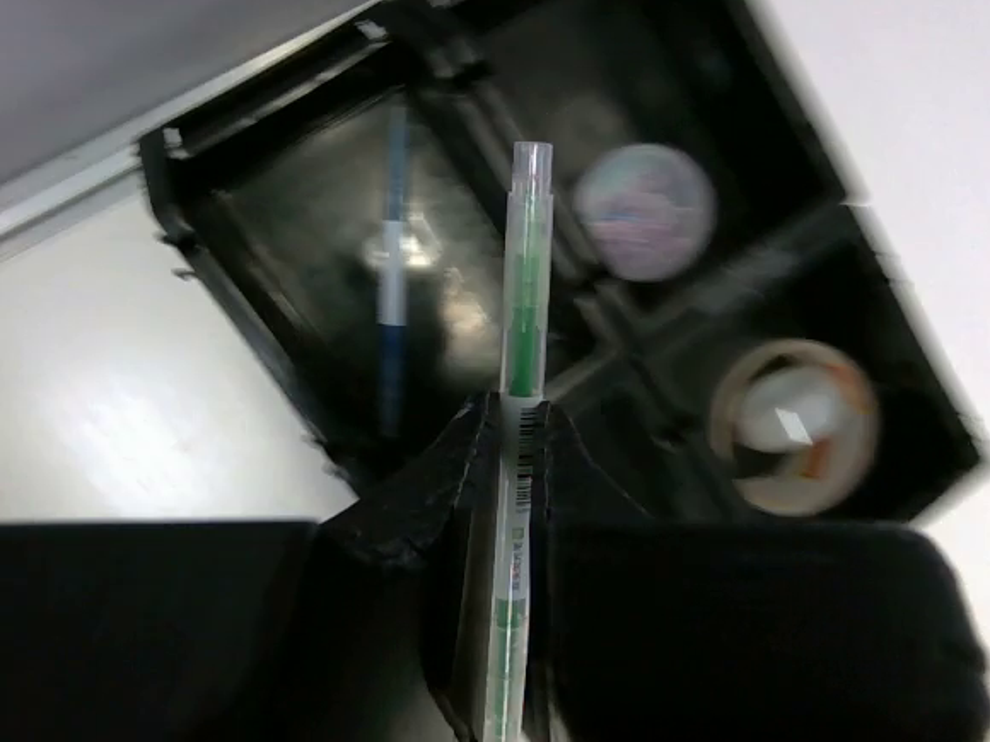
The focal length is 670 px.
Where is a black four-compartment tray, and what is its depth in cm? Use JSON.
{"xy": [589, 38], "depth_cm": 33.5}
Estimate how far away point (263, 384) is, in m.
0.31
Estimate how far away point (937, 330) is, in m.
0.39
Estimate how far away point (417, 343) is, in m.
0.32
